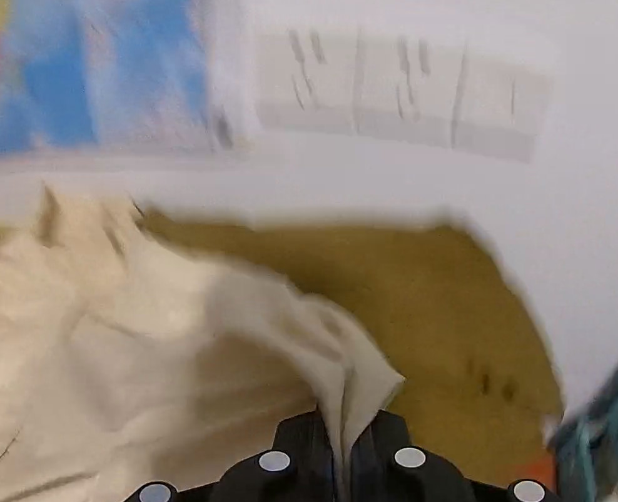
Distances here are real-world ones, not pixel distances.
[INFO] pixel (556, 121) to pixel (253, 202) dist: 32.6 cm.
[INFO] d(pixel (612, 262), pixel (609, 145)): 16.2 cm.
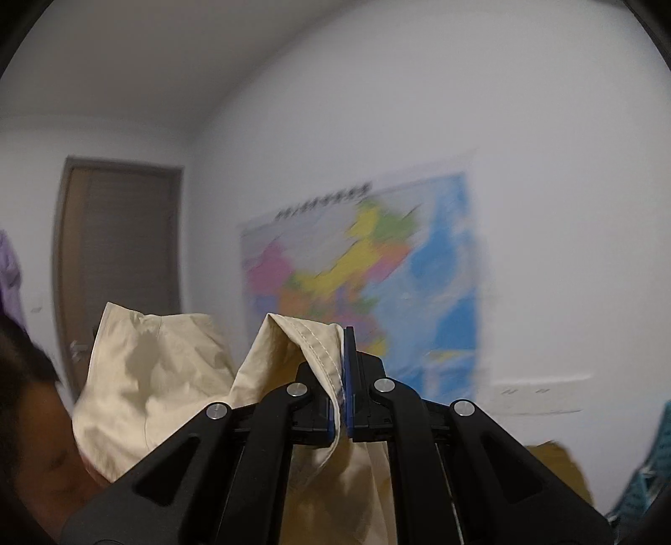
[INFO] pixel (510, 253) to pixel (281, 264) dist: 73.5 cm.
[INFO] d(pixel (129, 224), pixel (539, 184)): 196.5 cm.
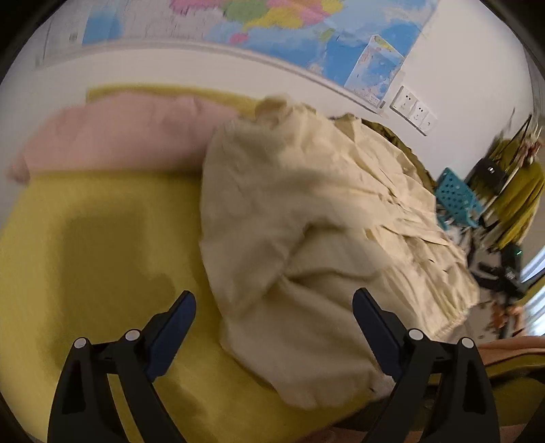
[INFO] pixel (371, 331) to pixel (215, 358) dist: 11.2 cm.
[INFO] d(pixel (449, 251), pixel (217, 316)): 43.1 cm.
